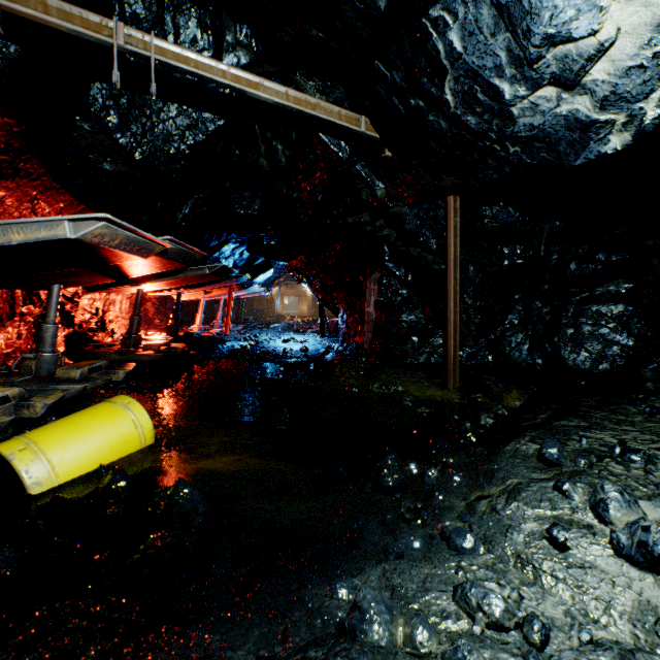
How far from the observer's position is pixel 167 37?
5508 millimetres

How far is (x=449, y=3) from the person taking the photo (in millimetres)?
2648

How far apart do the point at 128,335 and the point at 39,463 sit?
5734 mm

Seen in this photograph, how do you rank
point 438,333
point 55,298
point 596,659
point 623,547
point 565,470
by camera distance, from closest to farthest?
point 596,659 < point 623,547 < point 565,470 < point 55,298 < point 438,333

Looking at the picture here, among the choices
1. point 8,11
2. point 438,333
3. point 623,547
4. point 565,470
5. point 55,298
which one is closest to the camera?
point 623,547

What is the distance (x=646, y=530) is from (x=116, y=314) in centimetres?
1302

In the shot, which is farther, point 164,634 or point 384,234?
point 384,234

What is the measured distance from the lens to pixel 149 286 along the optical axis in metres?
7.79

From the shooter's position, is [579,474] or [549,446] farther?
[549,446]

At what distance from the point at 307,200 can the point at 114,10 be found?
4151mm

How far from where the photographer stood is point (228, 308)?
41.3 ft

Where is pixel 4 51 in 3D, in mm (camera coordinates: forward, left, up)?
(4148, 4090, 3507)

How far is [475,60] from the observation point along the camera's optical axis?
2.77 m

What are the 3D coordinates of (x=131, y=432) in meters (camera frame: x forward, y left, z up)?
(3.58, 2.15, -1.11)

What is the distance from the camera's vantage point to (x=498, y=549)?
82.1 inches

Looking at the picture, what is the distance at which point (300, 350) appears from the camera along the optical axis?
34.0 feet

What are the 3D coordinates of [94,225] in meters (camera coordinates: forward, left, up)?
(2.97, 2.12, 0.94)

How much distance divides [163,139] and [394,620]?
7738mm

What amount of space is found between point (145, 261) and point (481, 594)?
18.1 ft

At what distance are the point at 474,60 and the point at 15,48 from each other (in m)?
5.58

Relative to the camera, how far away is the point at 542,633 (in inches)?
58.3

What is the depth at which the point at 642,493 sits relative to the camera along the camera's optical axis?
2324mm
